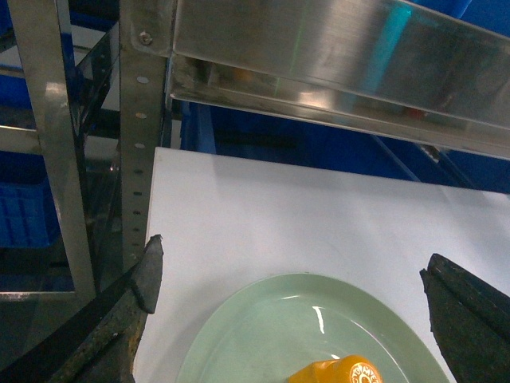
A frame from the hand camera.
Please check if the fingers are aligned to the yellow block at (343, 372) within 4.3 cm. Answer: Nope.
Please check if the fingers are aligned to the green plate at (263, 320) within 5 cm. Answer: Nope.
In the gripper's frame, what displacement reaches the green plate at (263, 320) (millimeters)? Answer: You'd move 7 mm left, 114 mm down and 72 mm forward.
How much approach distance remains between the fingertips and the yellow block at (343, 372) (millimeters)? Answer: The yellow block at (343, 372) is 20 mm ahead.
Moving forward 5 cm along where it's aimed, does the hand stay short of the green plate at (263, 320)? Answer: Yep.
